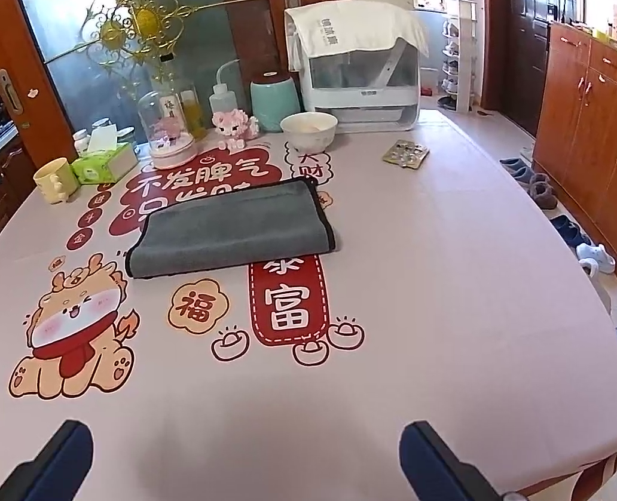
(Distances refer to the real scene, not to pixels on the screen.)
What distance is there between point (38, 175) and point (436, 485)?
933mm

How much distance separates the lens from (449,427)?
1.034ft

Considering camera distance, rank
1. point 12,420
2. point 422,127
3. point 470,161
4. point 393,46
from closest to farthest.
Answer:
point 12,420 → point 393,46 → point 470,161 → point 422,127

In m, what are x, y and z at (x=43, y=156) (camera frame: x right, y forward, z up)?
(-0.778, 0.876, 0.331)

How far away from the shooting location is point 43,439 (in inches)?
11.90

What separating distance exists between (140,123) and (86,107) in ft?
0.550

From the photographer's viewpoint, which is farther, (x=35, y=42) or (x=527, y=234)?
(x=35, y=42)

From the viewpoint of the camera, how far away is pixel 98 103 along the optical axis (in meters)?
0.832

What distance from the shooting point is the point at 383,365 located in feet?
1.221

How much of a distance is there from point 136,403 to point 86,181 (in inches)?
24.65

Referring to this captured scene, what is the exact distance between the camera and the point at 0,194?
1380 millimetres

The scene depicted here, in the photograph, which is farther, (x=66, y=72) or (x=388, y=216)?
(x=66, y=72)

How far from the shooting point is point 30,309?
0.463 m

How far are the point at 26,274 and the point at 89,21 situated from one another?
66.9cm

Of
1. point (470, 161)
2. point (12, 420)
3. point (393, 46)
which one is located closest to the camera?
point (12, 420)

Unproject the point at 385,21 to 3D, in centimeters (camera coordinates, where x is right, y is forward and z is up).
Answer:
(17.3, 63.0, 47.0)

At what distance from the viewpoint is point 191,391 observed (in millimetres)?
356

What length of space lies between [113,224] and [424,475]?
0.665 metres

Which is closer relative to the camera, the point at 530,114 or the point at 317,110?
the point at 317,110

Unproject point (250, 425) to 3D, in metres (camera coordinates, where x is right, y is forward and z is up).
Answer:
(-0.054, 0.326, -0.171)

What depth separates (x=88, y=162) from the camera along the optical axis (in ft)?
2.338

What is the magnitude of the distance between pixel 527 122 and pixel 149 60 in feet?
9.971

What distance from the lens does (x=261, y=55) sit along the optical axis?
2.714 ft
